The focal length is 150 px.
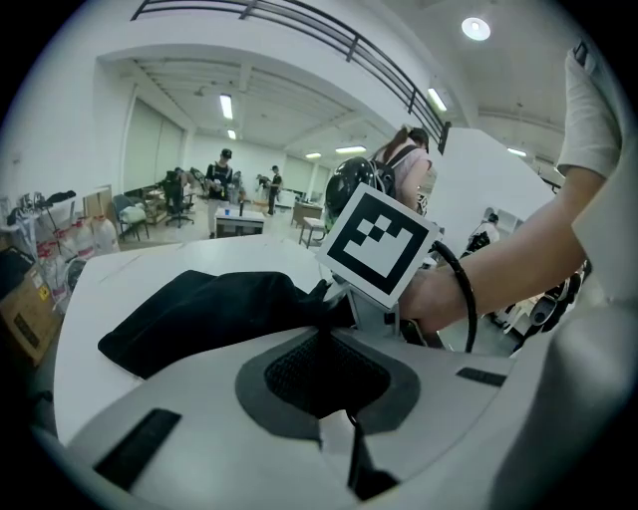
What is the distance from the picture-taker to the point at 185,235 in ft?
7.425

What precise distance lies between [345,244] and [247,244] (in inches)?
19.02

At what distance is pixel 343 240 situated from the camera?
9.9 centimetres

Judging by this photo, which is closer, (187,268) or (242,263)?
(187,268)

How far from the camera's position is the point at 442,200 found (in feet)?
9.665

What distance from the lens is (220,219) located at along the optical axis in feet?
5.121

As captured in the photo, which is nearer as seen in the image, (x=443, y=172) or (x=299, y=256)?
(x=299, y=256)

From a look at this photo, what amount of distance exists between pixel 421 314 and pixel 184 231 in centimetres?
362.4

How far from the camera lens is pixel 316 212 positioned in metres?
4.530

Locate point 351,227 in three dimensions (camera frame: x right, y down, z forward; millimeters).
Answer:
(20, -16, 98)

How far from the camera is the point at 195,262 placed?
32.1 cm

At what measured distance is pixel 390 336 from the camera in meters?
0.101

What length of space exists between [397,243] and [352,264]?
31mm

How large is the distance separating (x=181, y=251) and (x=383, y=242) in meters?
0.496

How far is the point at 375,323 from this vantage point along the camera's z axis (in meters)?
0.100

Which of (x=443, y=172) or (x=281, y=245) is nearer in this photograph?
(x=281, y=245)

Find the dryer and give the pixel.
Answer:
(324, 375)

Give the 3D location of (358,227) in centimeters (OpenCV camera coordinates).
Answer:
(2.4, -1.6, 9.7)
